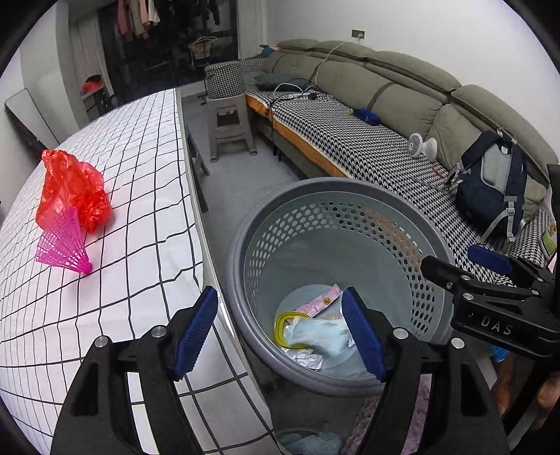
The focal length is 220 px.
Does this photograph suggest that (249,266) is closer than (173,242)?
No

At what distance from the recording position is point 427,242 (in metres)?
0.236

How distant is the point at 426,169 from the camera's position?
784 millimetres

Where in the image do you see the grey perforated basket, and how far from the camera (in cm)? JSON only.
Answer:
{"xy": [333, 184], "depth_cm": 28.2}

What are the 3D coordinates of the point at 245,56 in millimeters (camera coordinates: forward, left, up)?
(2611, 569, 2933)

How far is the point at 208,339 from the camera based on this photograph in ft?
0.422

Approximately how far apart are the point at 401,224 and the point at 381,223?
0.033 m

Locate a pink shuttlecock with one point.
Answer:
(64,245)

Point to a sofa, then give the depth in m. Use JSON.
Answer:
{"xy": [385, 154], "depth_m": 0.819}

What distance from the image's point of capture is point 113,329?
0.428ft

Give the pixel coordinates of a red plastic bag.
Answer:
[70,189]

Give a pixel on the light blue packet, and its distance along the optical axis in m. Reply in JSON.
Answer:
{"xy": [318, 334], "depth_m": 0.331}

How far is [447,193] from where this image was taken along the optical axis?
684mm

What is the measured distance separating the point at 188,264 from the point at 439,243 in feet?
0.924

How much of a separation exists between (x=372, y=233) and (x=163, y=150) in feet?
1.212

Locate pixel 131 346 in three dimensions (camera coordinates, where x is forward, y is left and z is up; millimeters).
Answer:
(63, 61, -46)

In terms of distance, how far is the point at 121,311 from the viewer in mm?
142

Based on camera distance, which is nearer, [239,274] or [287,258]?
[239,274]

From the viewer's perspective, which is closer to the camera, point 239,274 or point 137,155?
point 239,274

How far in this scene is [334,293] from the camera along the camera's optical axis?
0.428 meters

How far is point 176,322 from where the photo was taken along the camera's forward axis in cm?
7.7

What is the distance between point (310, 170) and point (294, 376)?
109.0cm

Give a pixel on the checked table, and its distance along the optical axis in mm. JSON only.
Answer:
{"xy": [139, 209], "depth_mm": 217}
